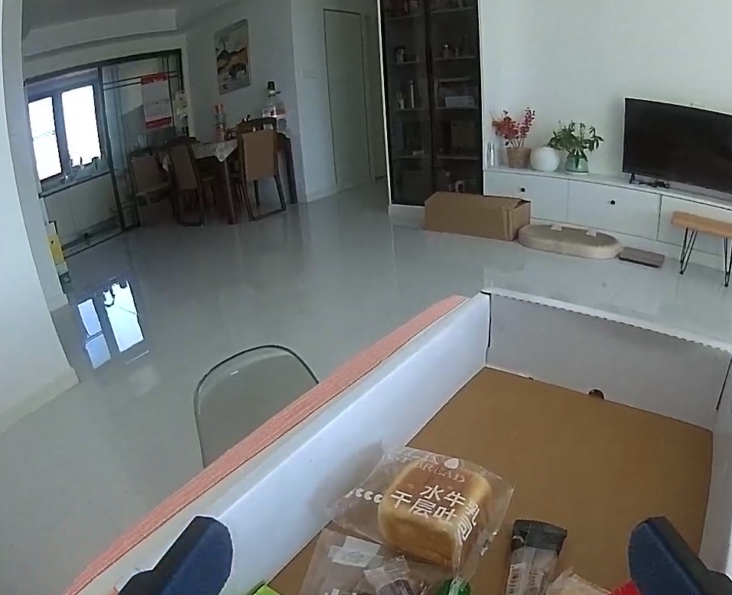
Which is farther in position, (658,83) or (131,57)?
(131,57)

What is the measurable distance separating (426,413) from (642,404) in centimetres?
23.4

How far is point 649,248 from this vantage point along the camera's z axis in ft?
7.874

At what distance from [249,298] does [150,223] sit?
2.993 meters

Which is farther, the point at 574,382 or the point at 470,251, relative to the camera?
the point at 470,251

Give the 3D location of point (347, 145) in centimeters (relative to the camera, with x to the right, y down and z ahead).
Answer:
(-20.6, -149.9, 446.1)

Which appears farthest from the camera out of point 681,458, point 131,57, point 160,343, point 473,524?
point 131,57

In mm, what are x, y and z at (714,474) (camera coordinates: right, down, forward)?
(305, 144, 307)

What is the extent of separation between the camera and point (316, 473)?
1.057 feet

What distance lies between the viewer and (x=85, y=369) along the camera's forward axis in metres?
1.803

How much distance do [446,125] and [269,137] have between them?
5.132ft

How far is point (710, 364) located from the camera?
368 millimetres

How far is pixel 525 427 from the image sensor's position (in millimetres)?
427

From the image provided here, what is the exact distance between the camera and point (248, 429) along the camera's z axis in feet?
2.542

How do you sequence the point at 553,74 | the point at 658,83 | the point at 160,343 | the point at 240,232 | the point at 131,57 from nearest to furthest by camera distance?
1. the point at 160,343
2. the point at 658,83
3. the point at 553,74
4. the point at 240,232
5. the point at 131,57

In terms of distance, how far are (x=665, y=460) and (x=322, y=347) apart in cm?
150.0

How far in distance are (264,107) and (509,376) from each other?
438.4 cm

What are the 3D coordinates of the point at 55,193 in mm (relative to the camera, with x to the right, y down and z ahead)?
(-3253, -1239, 4070)

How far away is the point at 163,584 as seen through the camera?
0.227ft

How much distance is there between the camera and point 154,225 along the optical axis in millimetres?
4449

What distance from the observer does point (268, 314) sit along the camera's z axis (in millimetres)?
2102

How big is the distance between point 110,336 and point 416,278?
5.103ft

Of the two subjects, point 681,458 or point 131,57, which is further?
point 131,57
